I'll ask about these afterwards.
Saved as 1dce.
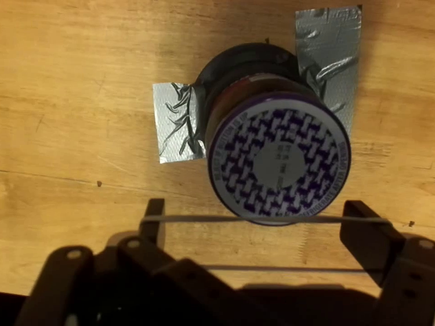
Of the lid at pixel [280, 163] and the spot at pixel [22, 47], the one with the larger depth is the spot at pixel [22, 47].
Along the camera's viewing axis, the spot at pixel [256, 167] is 0.164 metres out.
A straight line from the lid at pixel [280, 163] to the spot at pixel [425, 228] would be 0.224 metres long.
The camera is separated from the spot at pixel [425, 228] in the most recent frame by 0.314 metres.
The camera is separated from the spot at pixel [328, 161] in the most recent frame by 0.163 metres.
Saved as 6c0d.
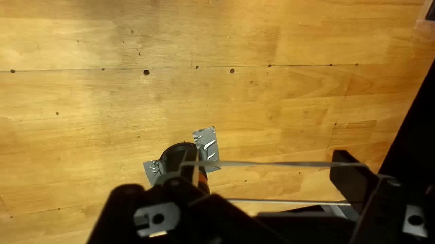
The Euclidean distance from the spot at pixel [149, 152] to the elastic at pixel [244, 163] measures 0.222 metres.
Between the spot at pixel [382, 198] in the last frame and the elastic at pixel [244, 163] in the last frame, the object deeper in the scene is the elastic at pixel [244, 163] in the last frame.
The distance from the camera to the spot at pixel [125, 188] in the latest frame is 0.105 metres.
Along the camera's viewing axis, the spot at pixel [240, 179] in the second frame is 0.641 metres out.
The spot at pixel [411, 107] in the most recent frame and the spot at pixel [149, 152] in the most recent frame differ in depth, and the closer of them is the spot at pixel [149, 152] in the most recent frame.
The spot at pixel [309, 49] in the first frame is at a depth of 0.258 metres.
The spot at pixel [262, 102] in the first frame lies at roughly 0.155 metres from the camera.
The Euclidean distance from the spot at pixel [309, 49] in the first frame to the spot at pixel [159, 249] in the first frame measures 0.207 metres.
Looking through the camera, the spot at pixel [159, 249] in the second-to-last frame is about 0.111 metres away.
